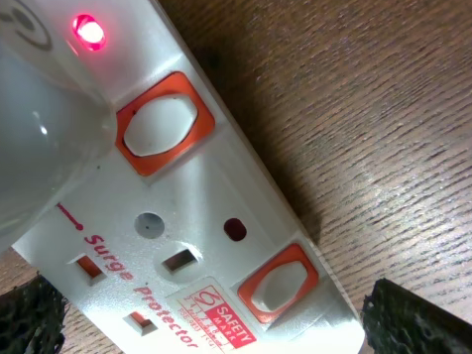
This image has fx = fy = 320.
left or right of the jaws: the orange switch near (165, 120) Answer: It's left for the orange switch near (165, 120).
